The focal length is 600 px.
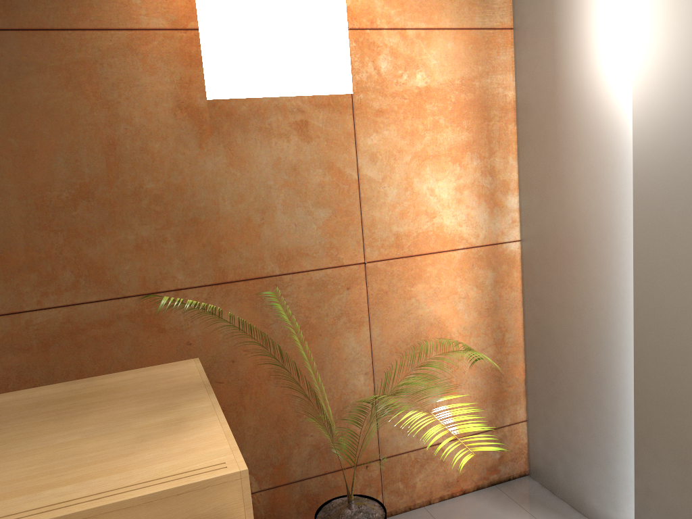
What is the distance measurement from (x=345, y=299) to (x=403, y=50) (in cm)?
109

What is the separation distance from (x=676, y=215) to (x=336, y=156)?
1.27 metres

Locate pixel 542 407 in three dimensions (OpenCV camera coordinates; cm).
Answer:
(94, 71, 288)

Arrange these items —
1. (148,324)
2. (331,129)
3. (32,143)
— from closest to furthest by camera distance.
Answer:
1. (32,143)
2. (148,324)
3. (331,129)

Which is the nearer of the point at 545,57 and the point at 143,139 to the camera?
the point at 143,139

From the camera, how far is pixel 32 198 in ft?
6.96

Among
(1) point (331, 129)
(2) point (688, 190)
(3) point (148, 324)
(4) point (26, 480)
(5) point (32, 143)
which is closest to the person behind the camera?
(4) point (26, 480)

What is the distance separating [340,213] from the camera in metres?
2.54

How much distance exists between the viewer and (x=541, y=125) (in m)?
2.62

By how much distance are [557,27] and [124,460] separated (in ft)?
7.37

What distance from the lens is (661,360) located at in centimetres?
203

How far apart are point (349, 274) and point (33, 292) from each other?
1.22m

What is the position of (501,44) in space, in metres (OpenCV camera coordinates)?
(0.70, -0.97, 2.71)

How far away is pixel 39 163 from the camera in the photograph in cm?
212

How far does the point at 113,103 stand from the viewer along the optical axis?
7.14 feet

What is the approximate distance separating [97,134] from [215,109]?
440 millimetres

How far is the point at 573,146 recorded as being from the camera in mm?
2453

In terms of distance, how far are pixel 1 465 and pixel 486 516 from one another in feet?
6.69

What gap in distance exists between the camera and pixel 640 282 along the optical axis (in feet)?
6.74

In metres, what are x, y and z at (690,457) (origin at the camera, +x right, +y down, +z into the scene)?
(1.15, 0.66, 1.99)

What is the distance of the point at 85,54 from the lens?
2126 mm

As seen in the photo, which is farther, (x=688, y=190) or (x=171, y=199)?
(x=171, y=199)

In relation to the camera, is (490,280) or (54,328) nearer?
(54,328)
